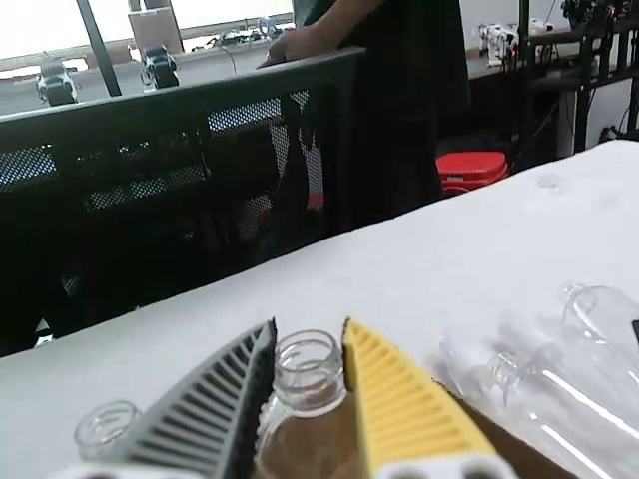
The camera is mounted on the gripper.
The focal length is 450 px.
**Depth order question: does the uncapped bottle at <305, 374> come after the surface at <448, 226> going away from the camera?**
No.

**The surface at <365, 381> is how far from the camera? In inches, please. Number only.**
4.2

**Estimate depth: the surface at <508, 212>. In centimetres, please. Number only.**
50.2

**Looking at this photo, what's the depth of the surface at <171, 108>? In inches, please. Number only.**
20.3

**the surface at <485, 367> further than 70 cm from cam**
No.

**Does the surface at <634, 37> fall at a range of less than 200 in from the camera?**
Yes.

